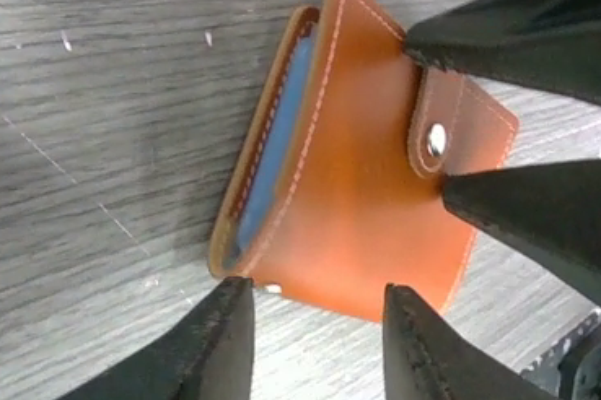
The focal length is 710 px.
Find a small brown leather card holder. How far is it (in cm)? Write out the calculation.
Location: (334, 228)
Edge pixels: (317, 304), (409, 59)
Apparent span = sqrt((409 - 317)**2 + (304 - 59)**2) = 262 px
Actual span ~ 7.1 cm
Depth = focal length * actual span / apparent span = 710 * 7.1 / 262 = 19.2 cm
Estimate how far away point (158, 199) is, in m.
0.161
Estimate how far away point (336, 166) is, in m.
0.181
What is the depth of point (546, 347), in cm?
35.8
